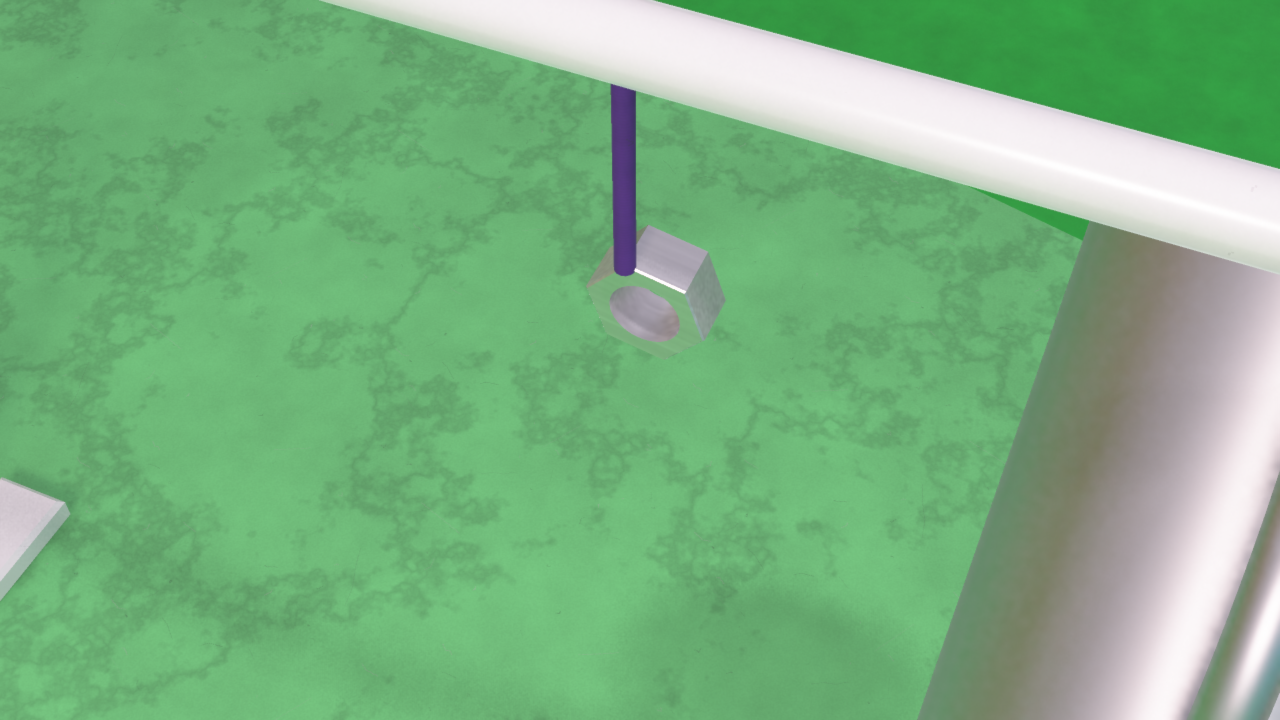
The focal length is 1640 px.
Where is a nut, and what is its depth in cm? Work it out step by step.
Pixel: (667, 277)
Endpoints: (599, 266), (715, 319)
Span in pixels = √((715 - 599)² + (319 - 266)²) = 128 px
Actual span ≈ 2.1 cm
Distance from the camera = focal length · actual span / span in pixels = 1640 · 2.1 / 128 = 26.9 cm
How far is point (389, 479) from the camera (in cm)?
65.5
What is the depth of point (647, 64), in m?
0.23
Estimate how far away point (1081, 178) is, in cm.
21.2
